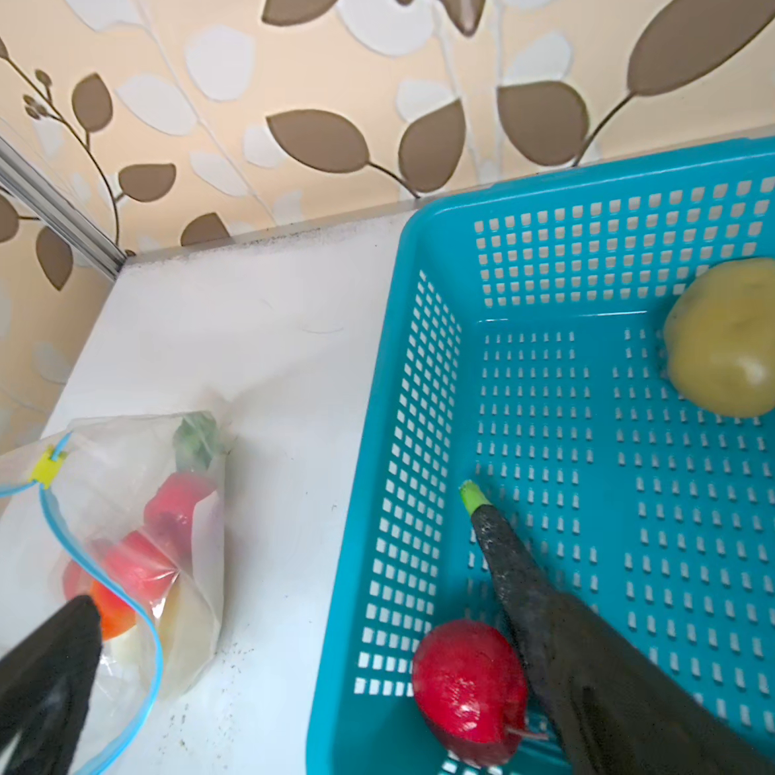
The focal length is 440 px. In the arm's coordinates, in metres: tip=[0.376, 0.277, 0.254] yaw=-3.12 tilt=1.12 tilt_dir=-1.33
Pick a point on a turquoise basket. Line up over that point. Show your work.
Turquoise basket: at (745, 539)
Going straight down, the gripper lands at: (461, 664)
Offset right in the image: about 0.161 m
Offset up in the image: about 0.056 m
Image right, in the arm's axes = (cos(yaw), sin(yaw)) = (cos(-3.12), sin(-3.12)) = (-1.000, -0.022)
Image up, in the arm's axes = (-sin(yaw), cos(yaw)) = (0.022, -1.000)
Move = offset right * image right + offset up * image up = 0.161 * (-1.000, -0.022) + 0.056 * (0.022, -1.000) = (-0.160, -0.060) m
Goal = tip + move = (0.376, 0.277) + (-0.160, -0.060) = (0.216, 0.217) m
Length of the move = sqrt((-0.160)^2 + (-0.060)^2) = 0.171 m
Already lined up (within 0.02 m)? 0.171 >= 0.02, so no
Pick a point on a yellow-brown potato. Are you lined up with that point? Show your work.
Yellow-brown potato: at (740, 321)
Going straight down, the gripper lands at: (461, 664)
Offset right in the image: about 0.188 m
Offset up in the image: about 0.155 m
Image right, in the arm's axes = (cos(yaw), sin(yaw)) = (cos(-3.12), sin(-3.12)) = (-1.000, -0.022)
Image up, in the arm's axes = (-sin(yaw), cos(yaw)) = (0.022, -1.000)
Move = offset right * image right + offset up * image up = 0.188 * (-1.000, -0.022) + 0.155 * (0.022, -1.000) = (-0.185, -0.159) m
Goal = tip + move = (0.376, 0.277) + (-0.185, -0.159) = (0.191, 0.118) m
Length of the move = sqrt((-0.185)^2 + (-0.159)^2) = 0.244 m
Lined up (within 0.02 m)? 0.244 >= 0.02, so no
